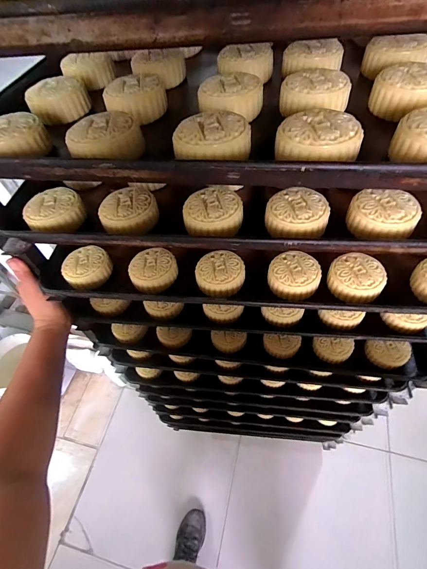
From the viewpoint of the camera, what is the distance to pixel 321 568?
1084 millimetres

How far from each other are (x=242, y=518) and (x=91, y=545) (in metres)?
0.58

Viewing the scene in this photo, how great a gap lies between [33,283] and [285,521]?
4.256ft

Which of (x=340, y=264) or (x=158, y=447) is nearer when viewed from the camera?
(x=340, y=264)

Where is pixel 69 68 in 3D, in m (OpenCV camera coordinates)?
(-0.185, -0.278, 0.391)

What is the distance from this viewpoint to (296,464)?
1.26 metres

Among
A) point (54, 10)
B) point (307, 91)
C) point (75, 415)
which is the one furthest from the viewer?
point (75, 415)

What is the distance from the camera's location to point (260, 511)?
3.919 ft

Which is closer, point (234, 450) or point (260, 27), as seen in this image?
point (260, 27)

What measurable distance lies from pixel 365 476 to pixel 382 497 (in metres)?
0.08

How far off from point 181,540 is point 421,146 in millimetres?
1384

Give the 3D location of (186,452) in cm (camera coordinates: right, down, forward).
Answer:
(-11.5, 72.8, 131.6)

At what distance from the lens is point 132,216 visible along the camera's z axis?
13.29 inches

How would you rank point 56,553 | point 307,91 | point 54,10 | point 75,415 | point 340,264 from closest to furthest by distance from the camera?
point 54,10 → point 307,91 → point 340,264 → point 56,553 → point 75,415

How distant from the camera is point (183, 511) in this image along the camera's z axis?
3.906 feet

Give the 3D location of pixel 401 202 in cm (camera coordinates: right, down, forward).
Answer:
(19.2, -8.4, 31.0)

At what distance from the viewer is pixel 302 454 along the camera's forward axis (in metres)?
1.27

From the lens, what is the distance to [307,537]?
1.14 meters

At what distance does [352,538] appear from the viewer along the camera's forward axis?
1119mm

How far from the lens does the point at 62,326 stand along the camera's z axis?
1.545 feet

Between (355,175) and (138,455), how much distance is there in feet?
4.75

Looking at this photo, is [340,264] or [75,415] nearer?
[340,264]

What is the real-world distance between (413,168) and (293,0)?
0.13 metres
